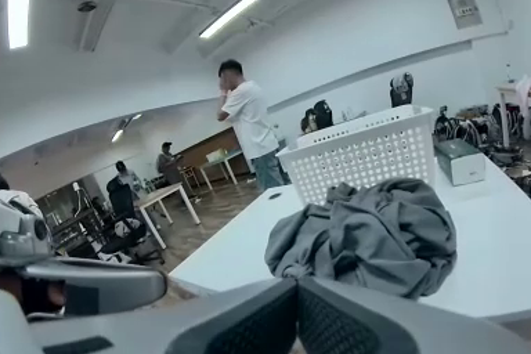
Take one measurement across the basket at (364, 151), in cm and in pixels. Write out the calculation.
True size ≈ 30.3 cm
Opposite edges: (284, 168), (431, 142)
Apparent size = √((431 − 284)² + (168 − 142)²) = 149 px
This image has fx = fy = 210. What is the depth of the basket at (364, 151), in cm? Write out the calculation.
Depth = focal length × true size / apparent size = 210 × 30.3 / 149 = 42.7 cm
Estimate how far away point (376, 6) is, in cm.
277.2
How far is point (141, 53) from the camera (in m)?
2.94
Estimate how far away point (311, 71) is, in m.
3.71
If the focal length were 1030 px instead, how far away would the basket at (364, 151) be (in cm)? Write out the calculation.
Depth = focal length × true size / apparent size = 1030 × 30.3 / 149 = 209.5 cm
